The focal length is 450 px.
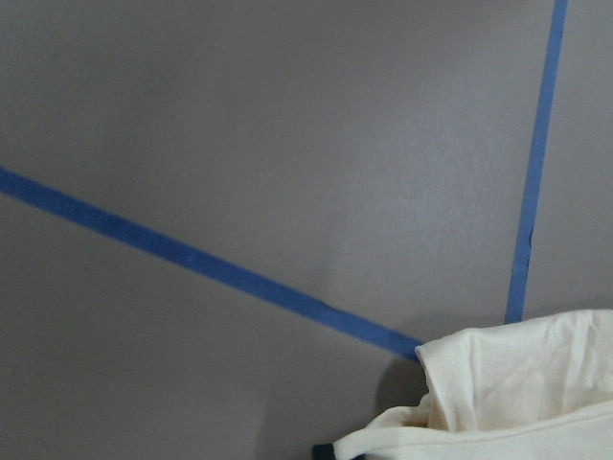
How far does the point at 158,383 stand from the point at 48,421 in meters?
0.04

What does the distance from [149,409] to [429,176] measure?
181 mm

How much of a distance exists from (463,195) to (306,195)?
91 millimetres

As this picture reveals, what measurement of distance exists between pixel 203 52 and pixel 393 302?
0.542ft

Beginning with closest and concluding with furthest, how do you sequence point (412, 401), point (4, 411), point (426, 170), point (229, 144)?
point (4, 411) < point (412, 401) < point (229, 144) < point (426, 170)

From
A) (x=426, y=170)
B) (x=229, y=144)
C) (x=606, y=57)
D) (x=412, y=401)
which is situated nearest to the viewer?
(x=412, y=401)

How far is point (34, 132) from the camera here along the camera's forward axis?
0.20 m

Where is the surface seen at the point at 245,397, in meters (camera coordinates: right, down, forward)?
(-0.026, 0.071, 0.191)

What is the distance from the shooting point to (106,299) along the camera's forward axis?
0.624ft

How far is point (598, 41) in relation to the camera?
1.051 feet

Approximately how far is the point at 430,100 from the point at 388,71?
0.03 metres

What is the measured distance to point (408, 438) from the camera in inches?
7.57

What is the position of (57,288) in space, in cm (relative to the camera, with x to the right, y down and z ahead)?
(-10.5, 2.4, 18.7)

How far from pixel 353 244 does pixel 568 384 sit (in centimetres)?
12.5

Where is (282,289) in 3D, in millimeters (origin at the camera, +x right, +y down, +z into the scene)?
(-12, 27, 209)

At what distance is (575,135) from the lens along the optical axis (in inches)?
11.24

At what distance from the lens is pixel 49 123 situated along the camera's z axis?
0.21 metres

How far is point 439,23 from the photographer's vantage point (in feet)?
0.94

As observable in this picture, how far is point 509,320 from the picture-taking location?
0.23 meters

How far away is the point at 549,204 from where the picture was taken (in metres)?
0.26

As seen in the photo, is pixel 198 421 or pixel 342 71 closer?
pixel 198 421

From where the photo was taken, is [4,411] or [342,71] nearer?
[4,411]

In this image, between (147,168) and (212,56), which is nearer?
(147,168)
